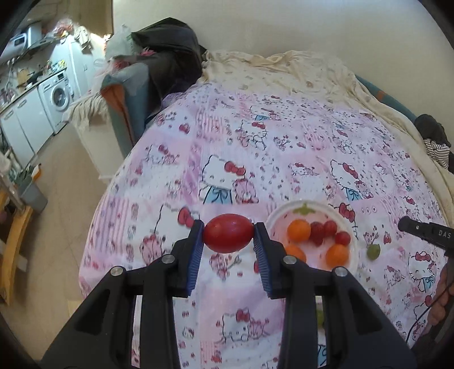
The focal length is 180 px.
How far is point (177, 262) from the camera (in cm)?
7.2
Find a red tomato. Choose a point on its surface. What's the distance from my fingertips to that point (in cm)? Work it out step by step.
Where the fingertips would meet: at (227, 227), depth: about 13.1 cm
Red tomato: at (228, 233), depth: about 10.7 cm
Forward = object depth - fingertip depth = 10.7 - 13.1 = -2.4 cm
Right of the fingertips: about 0.1 cm
Down from the fingertips: about -0.2 cm
Distance = sqrt(forward^2 + right^2 + down^2) = sqrt((-2.4)^2 + 0.1^2 + (-0.2)^2) = 2.4 cm
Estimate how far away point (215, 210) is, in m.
0.296
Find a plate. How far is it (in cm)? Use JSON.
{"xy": [284, 211], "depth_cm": 30.5}
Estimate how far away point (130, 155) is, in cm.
31.1
